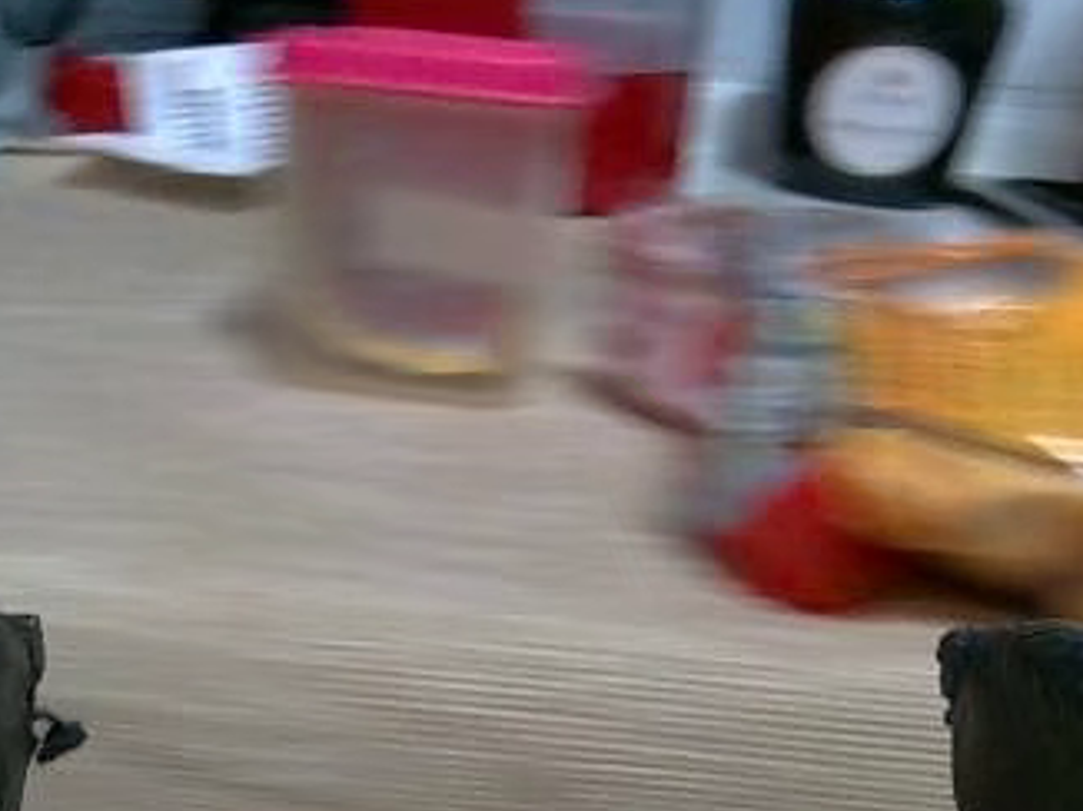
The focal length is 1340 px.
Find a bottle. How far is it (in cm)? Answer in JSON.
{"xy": [901, 11], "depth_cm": 56.1}
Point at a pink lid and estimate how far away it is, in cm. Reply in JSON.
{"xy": [323, 54], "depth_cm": 24.2}
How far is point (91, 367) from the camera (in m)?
0.277
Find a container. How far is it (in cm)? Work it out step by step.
Location: (436, 144)
Opposite edges: (290, 199), (555, 221)
Apparent span = √((555 − 290)² + (221 − 199)²) = 266 px
True span ≈ 5.0 cm
Distance from the camera = focal length × true span / apparent span = 1340 × 5.0 / 266 = 25.2 cm
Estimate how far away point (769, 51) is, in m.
0.666
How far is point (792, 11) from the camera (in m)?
0.596
